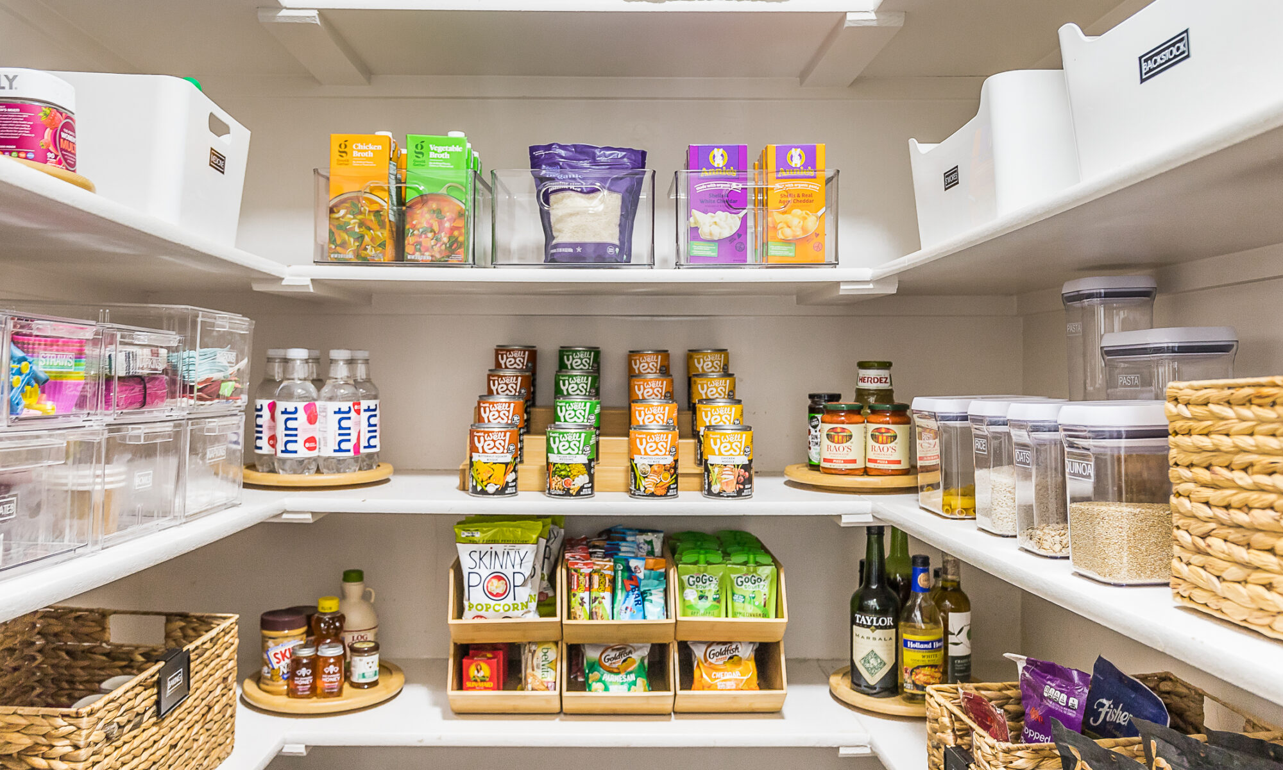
Tell me the distance from the camera to the hint water bottle at pixel (296, 417). Measure in m. Answer in JSON.
=> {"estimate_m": 1.42}
Quick check: how far is the white storage bin at pixel (161, 149) from the clear plastic bin at pixel (1117, 490), in m? Answer in JSON.
=> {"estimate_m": 1.18}
Could you check which is nearer to the camera, the white storage bin at pixel (161, 149) or the green broth box at pixel (437, 199)? Answer in JSON.
=> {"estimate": "white storage bin"}
Depth to the taylor marsala wine bottle at pixel (874, 625), please. Measure in m. Answer in JSON.
=> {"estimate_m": 1.42}
Measured from the camera, is the orange broth box at pixel (360, 199) farther than the clear plastic bin at pixel (1117, 490)? Answer in JSON.
=> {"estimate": true}
Which of the spot at (1146, 445) and the spot at (358, 156) is at the front, depth-wise? Answer in JSON.
=> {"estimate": "spot at (1146, 445)"}
